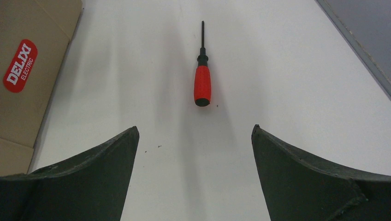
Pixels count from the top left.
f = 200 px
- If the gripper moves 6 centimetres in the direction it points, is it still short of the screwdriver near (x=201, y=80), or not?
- Yes
